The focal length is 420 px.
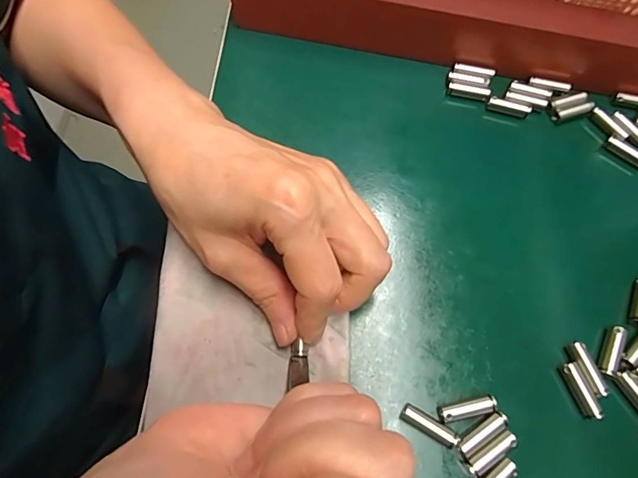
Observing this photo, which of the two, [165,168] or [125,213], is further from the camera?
[125,213]

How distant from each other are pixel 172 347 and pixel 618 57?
0.305 m

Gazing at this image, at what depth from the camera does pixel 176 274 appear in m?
0.204

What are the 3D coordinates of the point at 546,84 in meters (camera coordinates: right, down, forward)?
(0.140, -0.095, 0.250)

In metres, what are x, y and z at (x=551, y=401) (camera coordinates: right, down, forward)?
(0.306, 0.213, 0.534)

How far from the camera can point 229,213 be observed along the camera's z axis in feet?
0.534

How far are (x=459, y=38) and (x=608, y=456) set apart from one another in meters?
0.532

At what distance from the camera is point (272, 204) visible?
6.05 inches

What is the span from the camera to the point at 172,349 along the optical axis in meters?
0.191

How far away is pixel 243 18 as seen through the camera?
10.36 inches

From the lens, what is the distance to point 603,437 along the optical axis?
19.68 inches

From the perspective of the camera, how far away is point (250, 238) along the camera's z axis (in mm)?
178

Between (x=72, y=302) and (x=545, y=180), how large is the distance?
475mm

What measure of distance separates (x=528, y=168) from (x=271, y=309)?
1.326 feet

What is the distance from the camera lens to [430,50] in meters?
0.255

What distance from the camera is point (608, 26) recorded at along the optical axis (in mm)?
220

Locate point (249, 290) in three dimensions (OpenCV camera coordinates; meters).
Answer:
(-0.030, 0.022, 0.186)

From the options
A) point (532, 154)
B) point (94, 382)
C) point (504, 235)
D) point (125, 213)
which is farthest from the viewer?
point (504, 235)

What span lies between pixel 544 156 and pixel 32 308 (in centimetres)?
47.6

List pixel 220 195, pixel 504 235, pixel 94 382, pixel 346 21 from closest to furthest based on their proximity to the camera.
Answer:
pixel 220 195 → pixel 346 21 → pixel 94 382 → pixel 504 235

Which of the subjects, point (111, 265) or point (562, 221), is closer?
point (111, 265)

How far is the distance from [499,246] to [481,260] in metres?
0.031

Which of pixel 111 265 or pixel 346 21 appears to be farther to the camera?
pixel 111 265
